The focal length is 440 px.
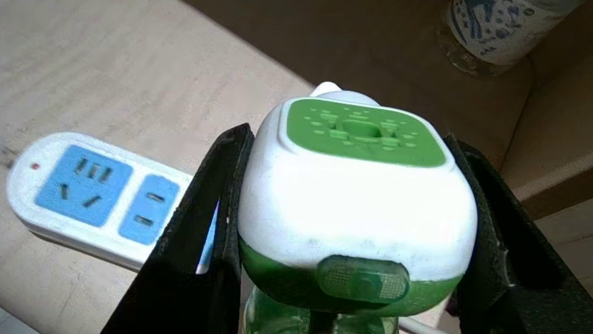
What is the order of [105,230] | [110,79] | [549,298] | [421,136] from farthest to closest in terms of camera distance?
[110,79]
[105,230]
[421,136]
[549,298]

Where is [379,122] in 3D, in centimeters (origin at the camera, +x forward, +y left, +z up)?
(9.9, -1.9, 1.0)

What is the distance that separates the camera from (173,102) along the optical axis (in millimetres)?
282

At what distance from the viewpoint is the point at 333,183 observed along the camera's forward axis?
0.264 ft

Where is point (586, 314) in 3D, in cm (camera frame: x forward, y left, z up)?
(7.1, -4.8, -2.5)

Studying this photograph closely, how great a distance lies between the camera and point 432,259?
79mm

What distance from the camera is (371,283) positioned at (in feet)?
0.249

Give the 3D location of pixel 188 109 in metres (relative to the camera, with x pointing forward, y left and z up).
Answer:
(0.283, 0.069, 0.037)

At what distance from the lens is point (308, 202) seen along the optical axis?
79 millimetres

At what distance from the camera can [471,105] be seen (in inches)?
12.99

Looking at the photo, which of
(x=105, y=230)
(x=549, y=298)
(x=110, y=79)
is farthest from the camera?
(x=110, y=79)

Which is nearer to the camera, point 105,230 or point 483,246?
point 483,246

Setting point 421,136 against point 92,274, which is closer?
point 421,136

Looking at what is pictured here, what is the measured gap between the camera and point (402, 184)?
0.081m

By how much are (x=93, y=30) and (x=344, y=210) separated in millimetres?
279

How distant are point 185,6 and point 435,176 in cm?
28.4

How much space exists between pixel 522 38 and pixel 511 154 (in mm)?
81

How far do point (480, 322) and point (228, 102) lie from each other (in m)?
0.233

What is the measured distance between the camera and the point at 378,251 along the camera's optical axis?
0.078 metres

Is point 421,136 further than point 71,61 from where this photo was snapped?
No

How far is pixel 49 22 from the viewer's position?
291 millimetres

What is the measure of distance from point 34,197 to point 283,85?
16.5 cm

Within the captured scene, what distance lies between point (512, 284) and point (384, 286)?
0.074ft
